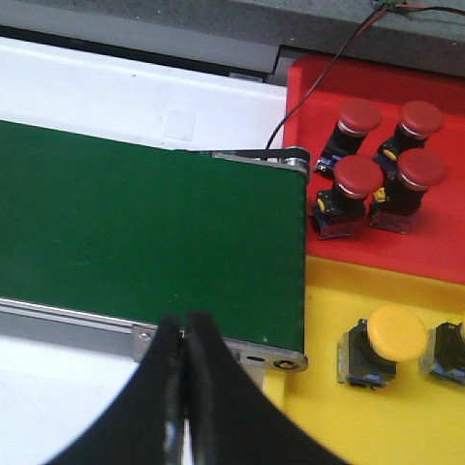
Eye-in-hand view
For the quickest grab of the red button @ column 421, row 118, should the gripper parked at the left or right edge of the picture be used?
Answer: right
Drag the red tray @ column 449, row 246 horizontally toward the nearest side edge of the frame. Which of its sides is at the back, left or right?
Answer: left
